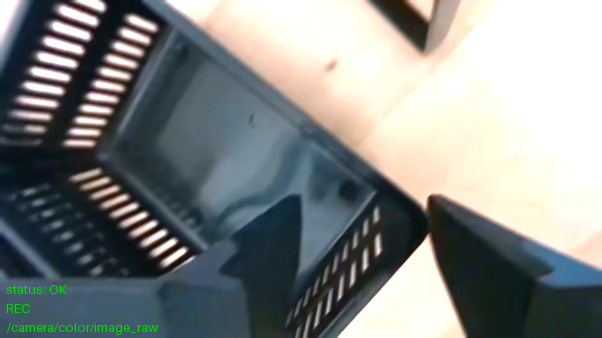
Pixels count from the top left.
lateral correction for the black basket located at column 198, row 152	Left.
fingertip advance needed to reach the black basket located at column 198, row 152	62 millimetres.
